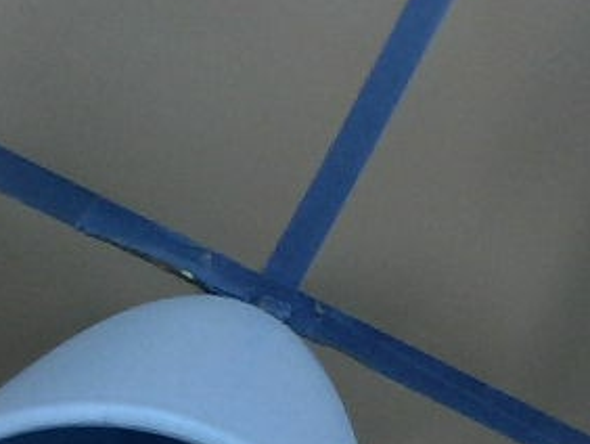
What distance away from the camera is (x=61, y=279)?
9.54 inches

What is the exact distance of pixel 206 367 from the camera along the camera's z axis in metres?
0.162

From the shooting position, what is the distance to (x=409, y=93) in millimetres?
255

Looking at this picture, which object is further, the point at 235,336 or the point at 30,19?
the point at 30,19

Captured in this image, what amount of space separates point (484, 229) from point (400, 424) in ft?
0.185

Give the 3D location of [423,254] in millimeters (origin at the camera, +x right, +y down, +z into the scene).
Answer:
(34, 9, 256)

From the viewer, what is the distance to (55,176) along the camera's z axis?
24.2 centimetres

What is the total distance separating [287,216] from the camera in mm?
251

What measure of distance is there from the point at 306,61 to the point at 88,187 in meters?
0.064

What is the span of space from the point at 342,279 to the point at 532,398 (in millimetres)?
62

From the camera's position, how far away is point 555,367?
0.861 feet

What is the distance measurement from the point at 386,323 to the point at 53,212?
90 mm

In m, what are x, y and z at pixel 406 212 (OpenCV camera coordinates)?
(0.029, -0.002, 0.256)

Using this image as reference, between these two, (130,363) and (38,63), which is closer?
(130,363)

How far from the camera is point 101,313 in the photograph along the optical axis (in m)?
0.244

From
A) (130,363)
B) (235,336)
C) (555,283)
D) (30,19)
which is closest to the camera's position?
(130,363)

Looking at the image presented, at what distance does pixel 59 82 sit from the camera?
0.242 metres

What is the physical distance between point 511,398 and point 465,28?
10.0 centimetres

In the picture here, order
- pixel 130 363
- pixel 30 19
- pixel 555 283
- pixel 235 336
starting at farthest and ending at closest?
pixel 555 283
pixel 30 19
pixel 235 336
pixel 130 363

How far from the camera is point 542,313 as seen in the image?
26.2 cm

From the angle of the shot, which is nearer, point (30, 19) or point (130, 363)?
point (130, 363)

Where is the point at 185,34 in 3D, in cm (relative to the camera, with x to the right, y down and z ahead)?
(-2.8, -4.7, 24.6)
